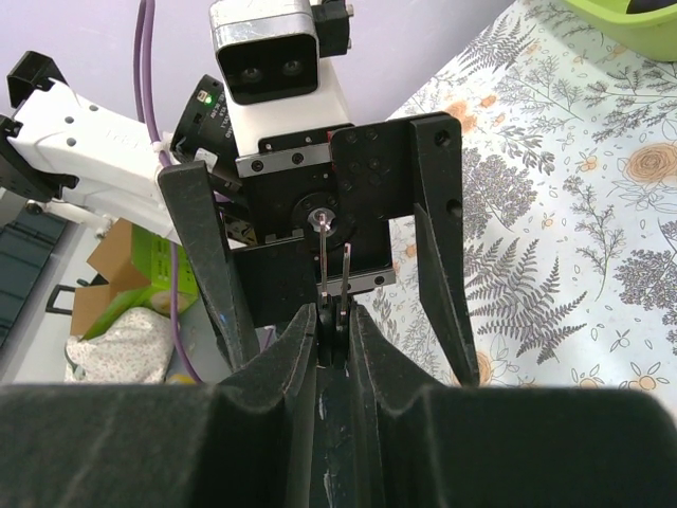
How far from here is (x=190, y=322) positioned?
90.4 cm

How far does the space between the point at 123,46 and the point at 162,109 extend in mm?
106

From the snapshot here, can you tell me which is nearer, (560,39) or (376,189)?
(376,189)

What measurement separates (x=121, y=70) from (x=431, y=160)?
63.2cm

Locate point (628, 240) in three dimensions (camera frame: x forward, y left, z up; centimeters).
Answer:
(33.3, -23.5, 1.4)

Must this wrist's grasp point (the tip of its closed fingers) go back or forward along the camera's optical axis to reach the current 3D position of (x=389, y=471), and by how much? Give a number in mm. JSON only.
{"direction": "back", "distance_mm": 93}

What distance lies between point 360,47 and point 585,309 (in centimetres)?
52.8

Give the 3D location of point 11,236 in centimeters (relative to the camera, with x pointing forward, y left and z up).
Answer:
(228.6, 182.4, 12.3)

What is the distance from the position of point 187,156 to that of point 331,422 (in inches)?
13.40

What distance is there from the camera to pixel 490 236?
434mm

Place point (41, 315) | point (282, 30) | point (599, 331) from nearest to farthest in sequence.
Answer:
point (282, 30) < point (599, 331) < point (41, 315)

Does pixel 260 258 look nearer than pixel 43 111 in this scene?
Yes

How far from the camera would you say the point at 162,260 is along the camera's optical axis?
90.1 cm

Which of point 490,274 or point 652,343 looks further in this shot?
point 490,274

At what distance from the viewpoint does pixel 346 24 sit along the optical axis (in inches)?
6.78

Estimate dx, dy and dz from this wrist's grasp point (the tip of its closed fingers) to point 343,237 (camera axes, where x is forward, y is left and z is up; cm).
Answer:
(8.2, -0.4, 3.1)

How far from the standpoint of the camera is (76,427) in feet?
0.105

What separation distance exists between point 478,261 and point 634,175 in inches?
6.03

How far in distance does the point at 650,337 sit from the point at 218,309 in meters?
0.299

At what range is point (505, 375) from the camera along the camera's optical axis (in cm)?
35.6

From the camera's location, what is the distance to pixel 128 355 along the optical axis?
2.698 feet

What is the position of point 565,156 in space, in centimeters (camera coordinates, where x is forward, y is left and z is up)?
(41.3, -22.7, 10.3)

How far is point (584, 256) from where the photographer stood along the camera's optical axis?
353mm

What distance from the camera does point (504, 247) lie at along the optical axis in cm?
41.6

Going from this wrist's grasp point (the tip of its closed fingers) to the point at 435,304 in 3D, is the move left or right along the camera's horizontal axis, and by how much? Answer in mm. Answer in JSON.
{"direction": "right", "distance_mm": 48}

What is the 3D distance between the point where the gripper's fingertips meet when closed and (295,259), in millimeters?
74

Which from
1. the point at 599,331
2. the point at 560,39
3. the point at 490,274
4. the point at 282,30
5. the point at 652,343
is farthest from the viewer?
the point at 560,39
